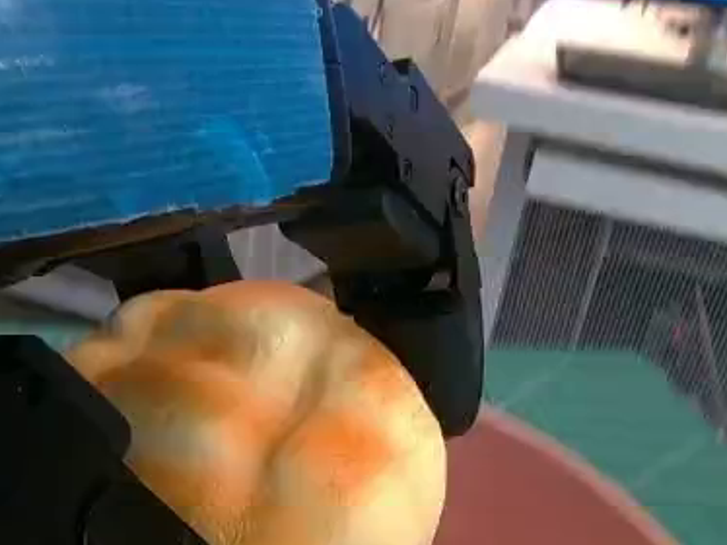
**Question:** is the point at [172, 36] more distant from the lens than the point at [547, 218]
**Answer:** No

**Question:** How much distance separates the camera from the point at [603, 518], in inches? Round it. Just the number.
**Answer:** 9

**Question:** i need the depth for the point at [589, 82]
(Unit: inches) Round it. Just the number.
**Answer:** 42

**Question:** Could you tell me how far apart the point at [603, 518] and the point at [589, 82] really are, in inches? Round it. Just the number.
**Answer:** 37

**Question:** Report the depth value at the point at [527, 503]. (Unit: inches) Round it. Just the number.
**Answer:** 9

